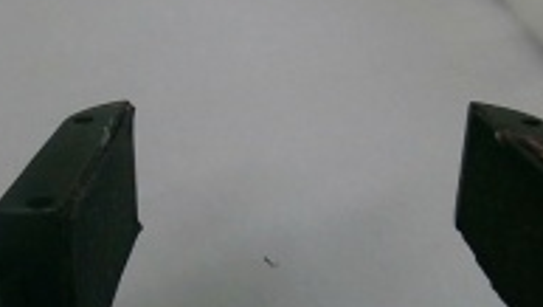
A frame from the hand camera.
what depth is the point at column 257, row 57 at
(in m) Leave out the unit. 0.206
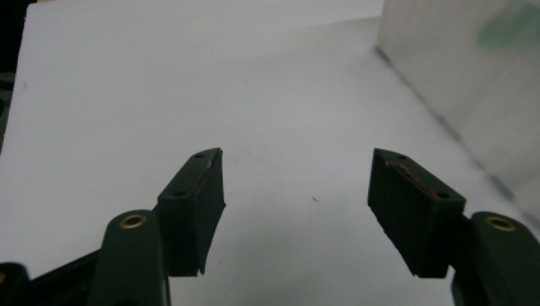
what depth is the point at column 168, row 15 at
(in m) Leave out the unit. 0.307
